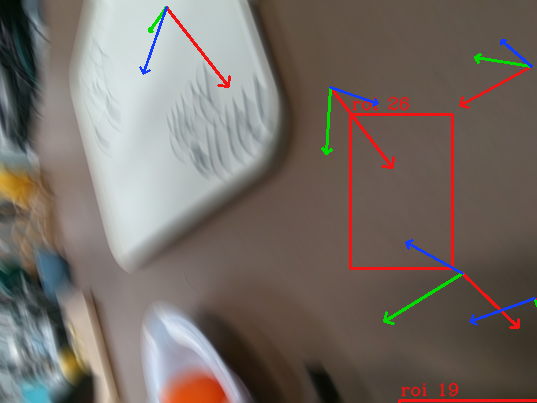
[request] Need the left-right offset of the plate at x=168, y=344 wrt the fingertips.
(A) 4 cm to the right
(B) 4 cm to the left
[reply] B
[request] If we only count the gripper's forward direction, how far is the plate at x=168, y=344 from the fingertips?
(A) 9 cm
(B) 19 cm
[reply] B
